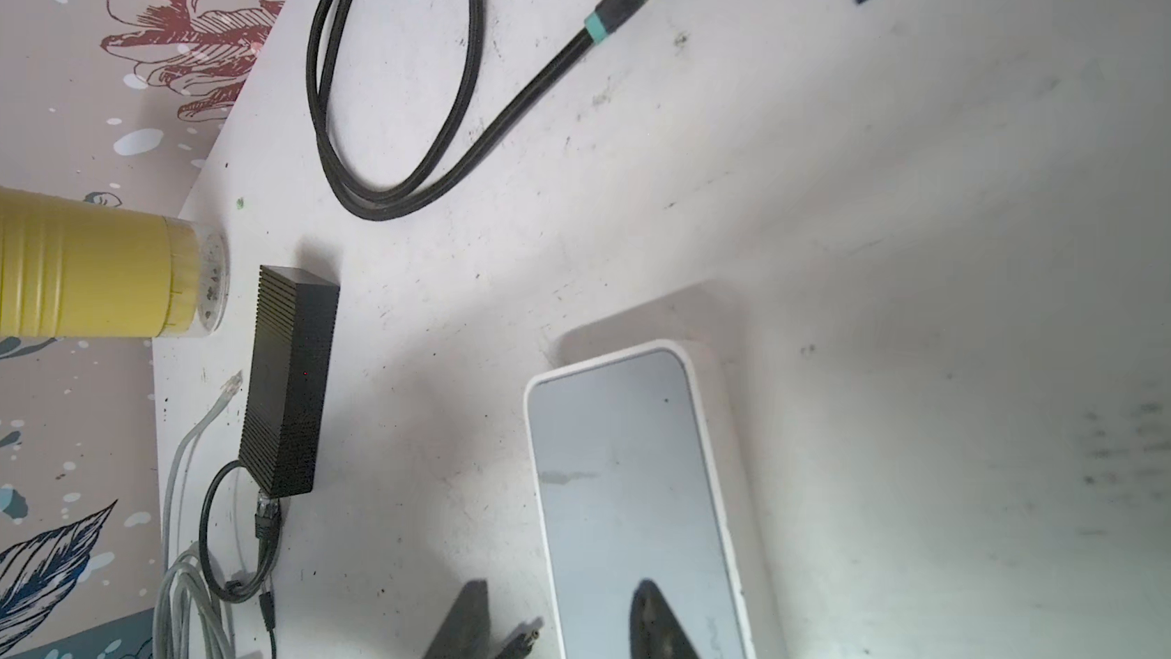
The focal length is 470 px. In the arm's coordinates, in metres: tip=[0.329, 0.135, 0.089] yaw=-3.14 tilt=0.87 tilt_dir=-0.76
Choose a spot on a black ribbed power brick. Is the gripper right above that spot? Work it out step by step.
Black ribbed power brick: pixel (298, 300)
Spot straight below the gripper: (679, 535)
Gap right in the image ~ -0.253 m
Gap up in the image ~ 0.089 m
Image right, in the arm's axes = (cos(yaw), sin(yaw)) = (cos(-3.14), sin(-3.14)) = (-1.000, -0.002)
Image up, in the arm's axes = (-sin(yaw), cos(yaw)) = (0.002, -1.000)
Move = gap right * image right + gap up * image up = -0.253 * (-1.000, -0.002) + 0.089 * (0.002, -1.000) = (0.253, -0.088) m
New position = tip + move = (0.329, 0.135) + (0.253, -0.088) = (0.582, 0.047) m
Distance to move = sqrt(0.253**2 + (-0.088)**2) = 0.268 m
Lined up (within 0.02 m)? 0.268 >= 0.02, so no
